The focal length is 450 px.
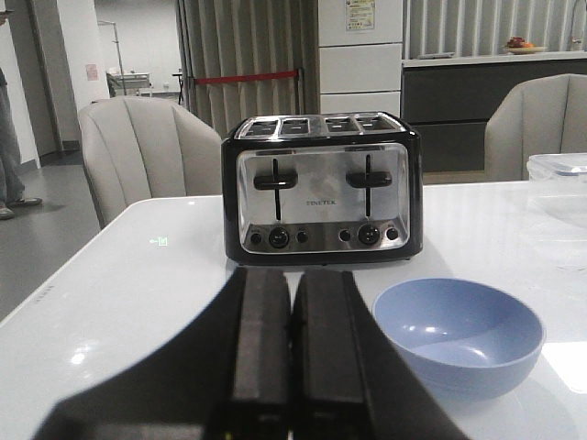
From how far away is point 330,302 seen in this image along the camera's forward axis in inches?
3.87

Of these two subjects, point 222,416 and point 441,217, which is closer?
point 222,416

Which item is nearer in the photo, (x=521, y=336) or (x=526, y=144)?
(x=521, y=336)

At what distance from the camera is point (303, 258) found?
58.1 cm

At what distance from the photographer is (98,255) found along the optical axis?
0.672 metres

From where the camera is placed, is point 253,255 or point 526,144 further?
point 526,144

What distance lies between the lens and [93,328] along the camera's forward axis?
48.4cm

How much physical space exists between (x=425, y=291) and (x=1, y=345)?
16.92 inches

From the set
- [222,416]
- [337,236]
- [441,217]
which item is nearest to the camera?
[222,416]

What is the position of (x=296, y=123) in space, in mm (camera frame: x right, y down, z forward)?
(4, -114, 674)

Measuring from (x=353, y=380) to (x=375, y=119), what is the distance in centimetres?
61.9

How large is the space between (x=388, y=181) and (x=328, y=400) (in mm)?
489

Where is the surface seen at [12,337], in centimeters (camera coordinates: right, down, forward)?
(-29.6, 14.5, 47.6)

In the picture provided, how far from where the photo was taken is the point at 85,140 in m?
1.401

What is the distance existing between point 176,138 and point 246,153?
1144 millimetres

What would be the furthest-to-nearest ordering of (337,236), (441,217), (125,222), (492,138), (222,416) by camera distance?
(492,138)
(125,222)
(441,217)
(337,236)
(222,416)

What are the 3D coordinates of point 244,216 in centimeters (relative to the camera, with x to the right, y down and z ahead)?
(-6.4, 2.2, 57.3)

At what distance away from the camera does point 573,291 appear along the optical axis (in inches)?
20.22

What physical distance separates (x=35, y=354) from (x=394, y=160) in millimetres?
438

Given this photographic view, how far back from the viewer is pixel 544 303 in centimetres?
49.2

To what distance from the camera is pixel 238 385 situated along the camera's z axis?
7.4cm

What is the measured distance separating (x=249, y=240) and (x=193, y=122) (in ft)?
3.834

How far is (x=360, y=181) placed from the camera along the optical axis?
54.7 centimetres
